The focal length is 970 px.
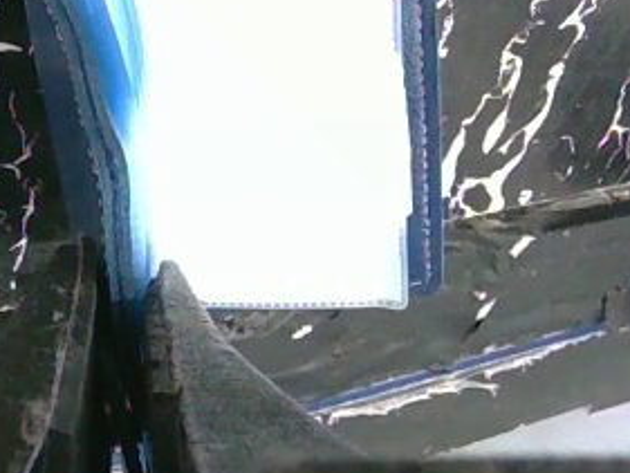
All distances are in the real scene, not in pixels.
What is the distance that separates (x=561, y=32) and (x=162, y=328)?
236 millimetres

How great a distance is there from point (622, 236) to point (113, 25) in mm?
320

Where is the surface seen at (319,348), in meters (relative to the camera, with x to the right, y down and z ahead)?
(0.000, 0.039, 0.350)

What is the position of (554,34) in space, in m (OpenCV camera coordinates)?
(0.072, -0.062, 0.309)

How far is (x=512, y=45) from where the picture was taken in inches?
11.88

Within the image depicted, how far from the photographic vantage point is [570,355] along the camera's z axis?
1.509ft

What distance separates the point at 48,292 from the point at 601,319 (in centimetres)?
38.2

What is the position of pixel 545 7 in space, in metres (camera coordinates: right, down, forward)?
(0.067, -0.068, 0.299)

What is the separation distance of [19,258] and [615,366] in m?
0.339

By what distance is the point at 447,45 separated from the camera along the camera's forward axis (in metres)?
0.284

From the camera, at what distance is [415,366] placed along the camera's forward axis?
0.395 m

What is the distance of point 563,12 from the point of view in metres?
0.306

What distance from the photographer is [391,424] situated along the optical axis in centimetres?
40.0

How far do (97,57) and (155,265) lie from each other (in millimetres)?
32

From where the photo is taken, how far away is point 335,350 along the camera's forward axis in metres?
0.357

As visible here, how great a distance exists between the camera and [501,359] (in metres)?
0.427

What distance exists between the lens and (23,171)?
22.4 cm
